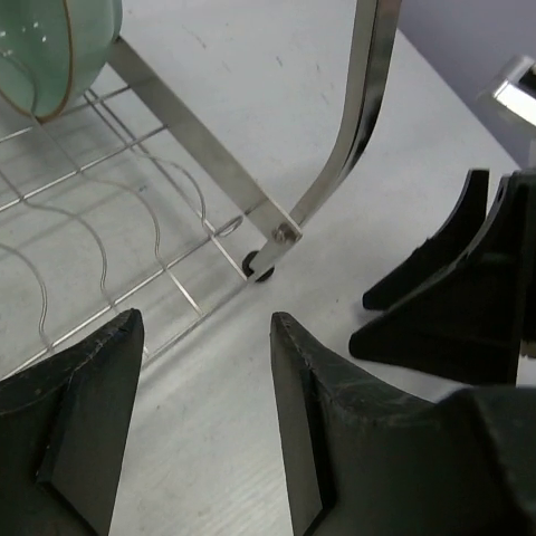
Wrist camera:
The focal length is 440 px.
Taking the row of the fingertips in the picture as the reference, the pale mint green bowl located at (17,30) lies above it.
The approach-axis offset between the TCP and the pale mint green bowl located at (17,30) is 0.222 meters.
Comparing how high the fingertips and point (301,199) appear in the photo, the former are lower.
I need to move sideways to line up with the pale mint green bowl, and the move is 0.130 meters to the left.
